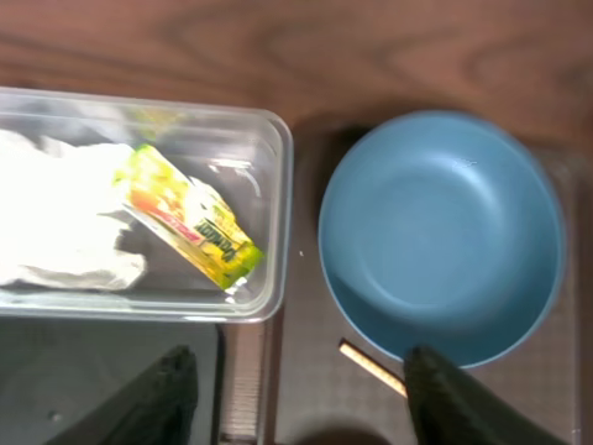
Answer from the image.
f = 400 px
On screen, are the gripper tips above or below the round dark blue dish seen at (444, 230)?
below
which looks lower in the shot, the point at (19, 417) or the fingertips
the point at (19, 417)
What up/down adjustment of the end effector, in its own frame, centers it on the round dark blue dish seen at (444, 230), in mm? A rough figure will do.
94 millimeters down
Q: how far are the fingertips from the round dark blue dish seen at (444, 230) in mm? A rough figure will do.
~301 millimeters
